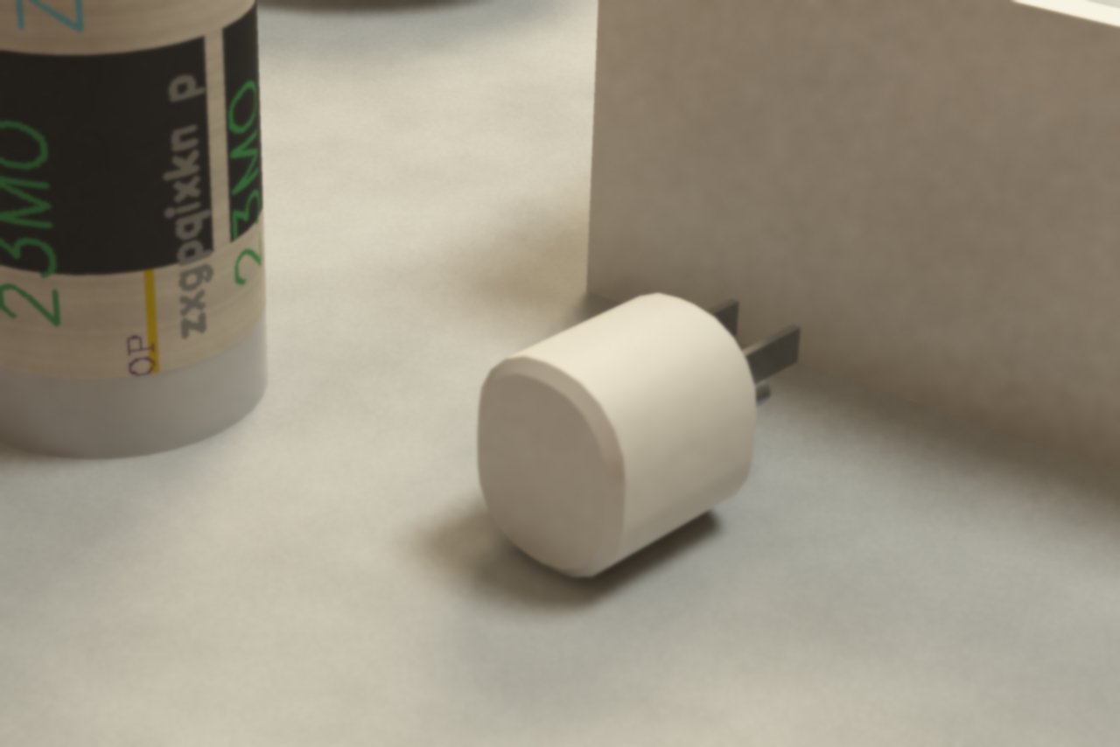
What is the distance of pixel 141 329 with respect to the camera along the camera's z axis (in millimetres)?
378

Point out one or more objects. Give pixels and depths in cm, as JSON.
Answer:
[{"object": "plug", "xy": [622, 429], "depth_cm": 34.4}]

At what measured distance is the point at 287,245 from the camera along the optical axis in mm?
460

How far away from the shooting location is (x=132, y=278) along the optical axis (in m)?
0.37

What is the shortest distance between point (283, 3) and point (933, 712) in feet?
1.00

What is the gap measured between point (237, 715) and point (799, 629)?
0.08 m

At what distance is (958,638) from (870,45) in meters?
0.10

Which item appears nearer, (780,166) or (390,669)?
(390,669)

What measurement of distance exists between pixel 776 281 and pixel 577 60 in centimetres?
14.7

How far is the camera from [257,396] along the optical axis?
15.93 inches

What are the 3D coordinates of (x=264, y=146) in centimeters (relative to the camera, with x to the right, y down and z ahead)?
(-6.2, -4.8, 50.2)

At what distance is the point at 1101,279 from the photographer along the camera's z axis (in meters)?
0.38

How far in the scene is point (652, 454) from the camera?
0.35 meters

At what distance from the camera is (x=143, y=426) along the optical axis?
0.39 metres

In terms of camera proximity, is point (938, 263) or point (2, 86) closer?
point (2, 86)

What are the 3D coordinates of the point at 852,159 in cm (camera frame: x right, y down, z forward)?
(4.9, -3.6, 40.1)

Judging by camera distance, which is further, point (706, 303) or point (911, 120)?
point (706, 303)

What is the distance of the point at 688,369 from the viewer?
0.35 m
